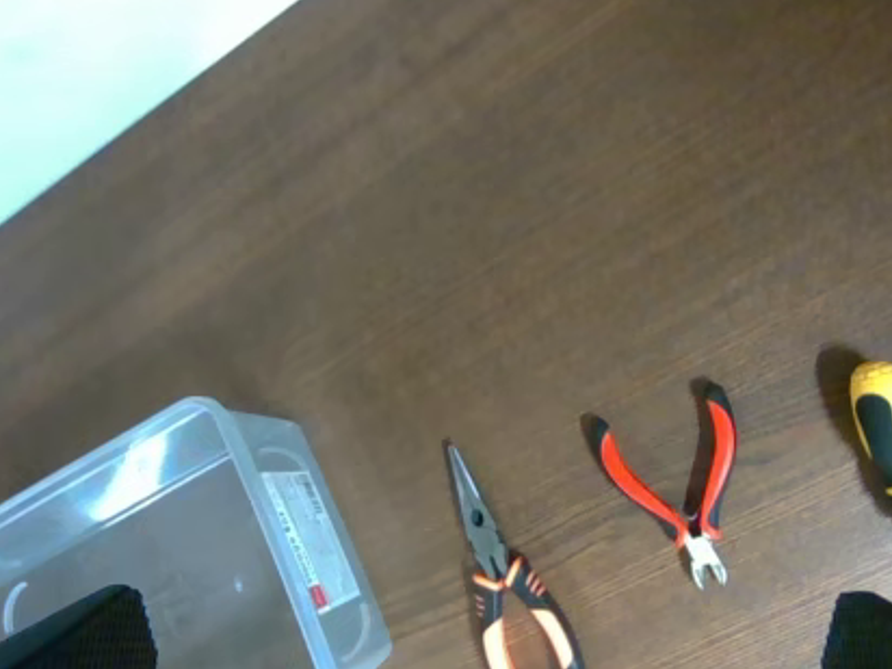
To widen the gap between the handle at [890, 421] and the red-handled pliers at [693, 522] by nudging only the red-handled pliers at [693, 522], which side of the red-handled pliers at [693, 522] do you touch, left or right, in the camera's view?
right
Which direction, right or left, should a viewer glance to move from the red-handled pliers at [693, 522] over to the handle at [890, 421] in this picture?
right
